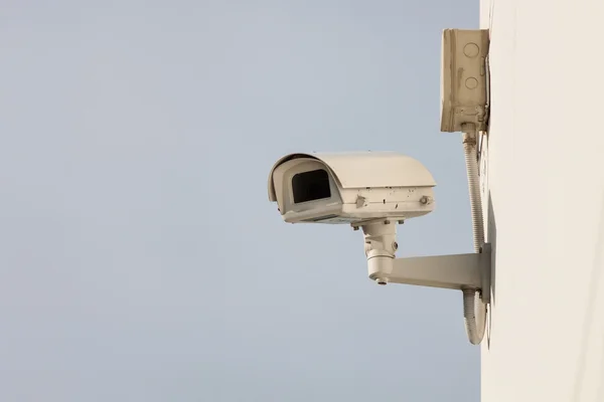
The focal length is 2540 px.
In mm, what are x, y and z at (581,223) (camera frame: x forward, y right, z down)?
(5117, 562, 46)

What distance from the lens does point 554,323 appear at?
598 centimetres

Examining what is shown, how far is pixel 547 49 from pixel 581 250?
1192 millimetres

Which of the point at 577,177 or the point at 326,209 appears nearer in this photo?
the point at 577,177

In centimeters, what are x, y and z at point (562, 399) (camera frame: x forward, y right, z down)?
(575, 59, 45)

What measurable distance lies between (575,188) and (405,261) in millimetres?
6219

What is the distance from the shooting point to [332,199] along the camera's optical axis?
10430 mm

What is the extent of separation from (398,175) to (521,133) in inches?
110

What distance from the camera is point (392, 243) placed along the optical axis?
1105 cm

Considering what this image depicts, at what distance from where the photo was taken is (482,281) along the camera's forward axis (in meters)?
11.4

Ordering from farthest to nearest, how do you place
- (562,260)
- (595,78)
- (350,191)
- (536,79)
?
(350,191), (536,79), (562,260), (595,78)

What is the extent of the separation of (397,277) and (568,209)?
233 inches

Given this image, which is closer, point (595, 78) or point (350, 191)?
point (595, 78)

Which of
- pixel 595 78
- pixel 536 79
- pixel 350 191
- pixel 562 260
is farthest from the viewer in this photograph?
pixel 350 191

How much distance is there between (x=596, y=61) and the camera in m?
4.71

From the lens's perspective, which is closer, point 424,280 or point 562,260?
point 562,260

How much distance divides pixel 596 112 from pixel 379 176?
5.81m

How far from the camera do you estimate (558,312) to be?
5.81 meters

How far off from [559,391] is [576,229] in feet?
2.28

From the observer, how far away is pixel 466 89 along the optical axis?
11875 millimetres

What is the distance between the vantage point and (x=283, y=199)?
1081cm

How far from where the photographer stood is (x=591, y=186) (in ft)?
15.9

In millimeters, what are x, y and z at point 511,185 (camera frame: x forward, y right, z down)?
(8656, 715, -53)
